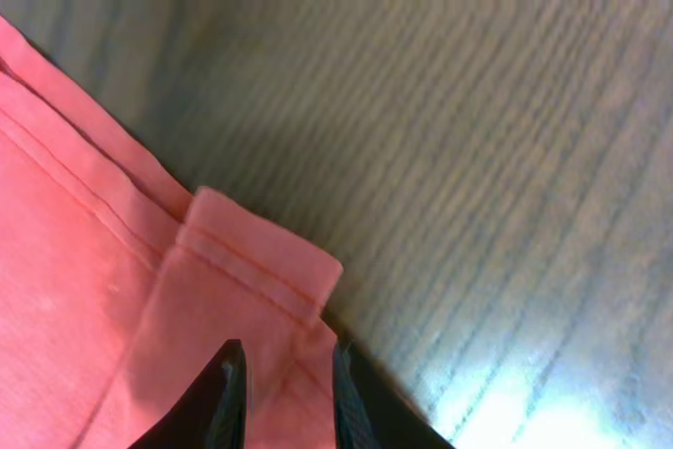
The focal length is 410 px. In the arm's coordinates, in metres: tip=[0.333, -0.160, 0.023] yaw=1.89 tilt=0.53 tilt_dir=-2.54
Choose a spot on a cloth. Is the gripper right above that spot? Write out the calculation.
Cloth: pixel (84, 276)
Where the gripper would land: (303, 341)
Offset right in the picture ≈ -0.077 m
Offset up in the picture ≈ 0.019 m
Picture right, in the arm's axes = (cos(yaw), sin(yaw)) = (cos(1.89), sin(1.89)) = (-0.314, 0.949)
Picture up, in the arm's axes = (-sin(yaw), cos(yaw)) = (-0.949, -0.314)
Move = offset right × picture right + offset up × picture up = -0.077 × (-0.314, 0.949) + 0.019 × (-0.949, -0.314) = (0.006, -0.079) m
Target = tip + move = (0.333, -0.160) + (0.006, -0.079) = (0.339, -0.239) m
Distance to move = √(0.006² + (-0.079)²) = 0.079 m
Lined up (within 0.02 m)? 0.079 ≥ 0.02, so no
